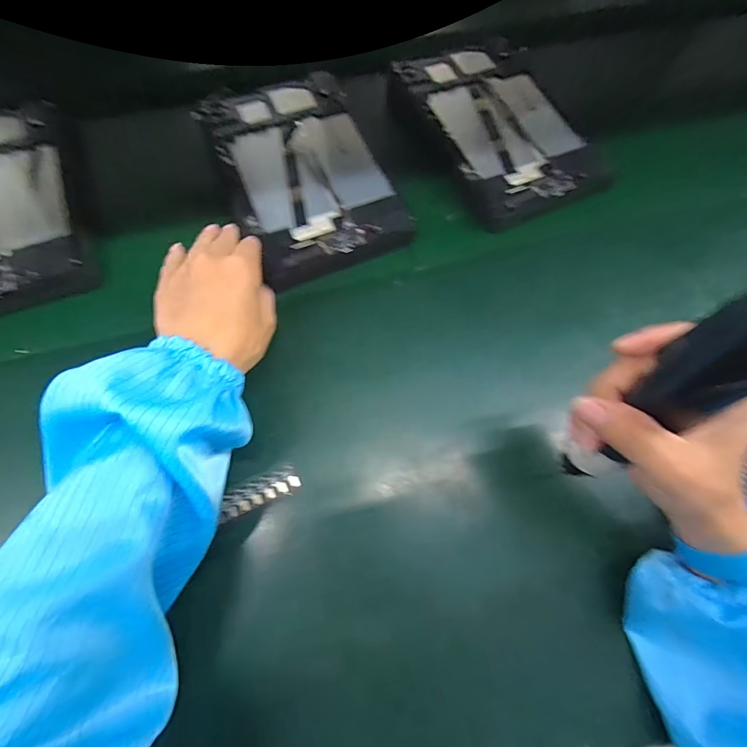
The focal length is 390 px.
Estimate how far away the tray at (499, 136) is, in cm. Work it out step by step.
Endpoints: (390, 65), (608, 184)
Actual size: about 27.3 cm
Size in pixels = sqrt((608 - 390)^2 + (184 - 65)^2) = 248 px
Distance = focal length * actual size / size in pixels = 390 * 27.3 / 248 = 42.9 cm
